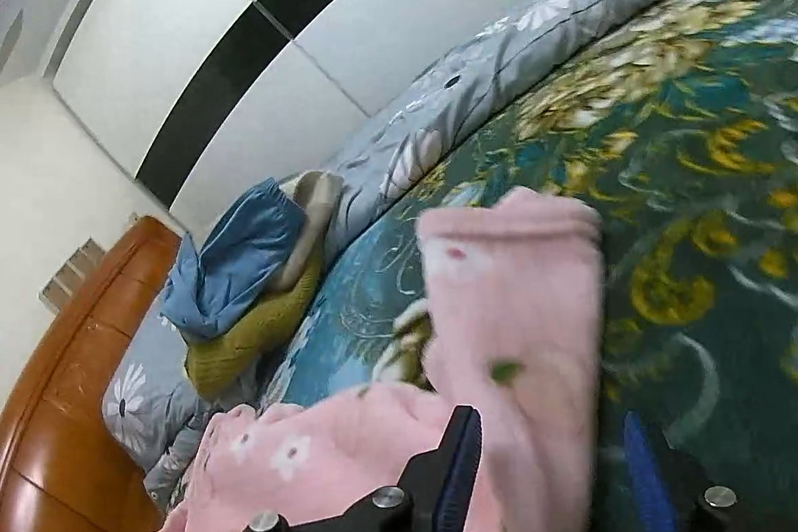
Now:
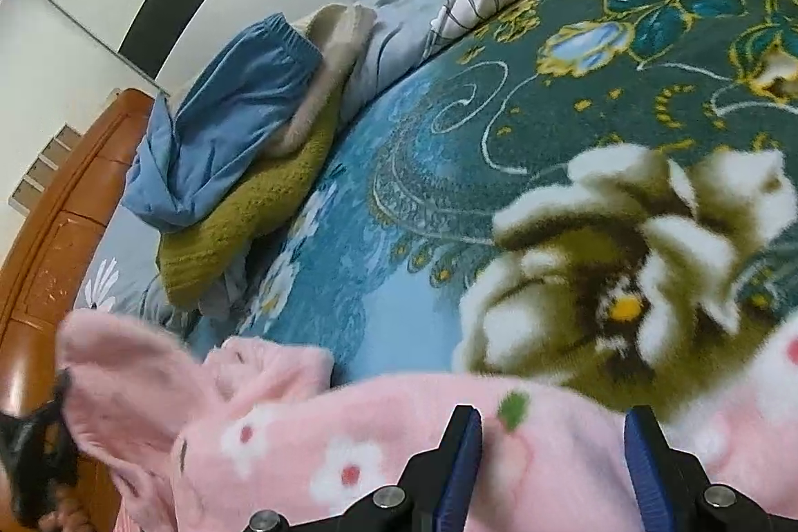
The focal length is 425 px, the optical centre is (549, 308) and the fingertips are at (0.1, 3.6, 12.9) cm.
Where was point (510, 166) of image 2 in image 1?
[408, 290]
